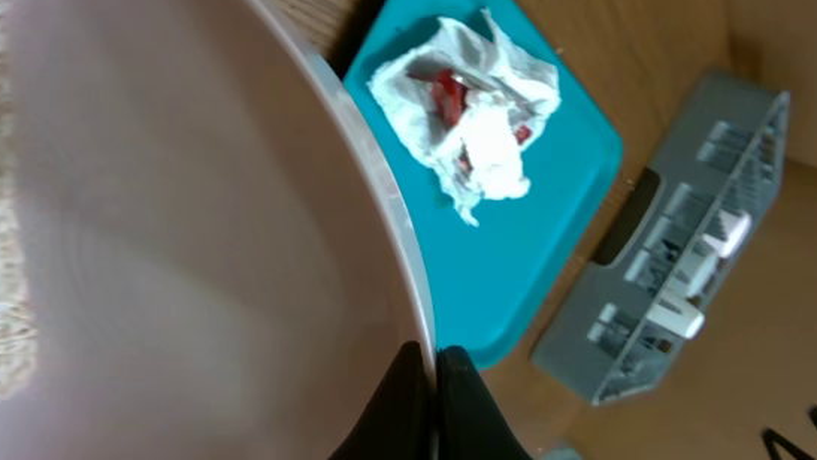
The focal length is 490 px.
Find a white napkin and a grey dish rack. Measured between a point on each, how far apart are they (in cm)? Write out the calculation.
White napkin: pixel (480, 141), depth ≈ 32.8 cm
Grey dish rack: pixel (605, 350), depth ≈ 64.8 cm
Difference in the image plane ≈ 31.6 cm
Depth difference = 64.8 − 32.8 = 32.0 cm
Distance = √(difference in the image plane² + depth difference²) = √(31.6² + 32.0²) = 45.0 cm
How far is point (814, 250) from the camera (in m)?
0.96
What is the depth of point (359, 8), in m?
0.26
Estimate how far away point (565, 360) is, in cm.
67.0
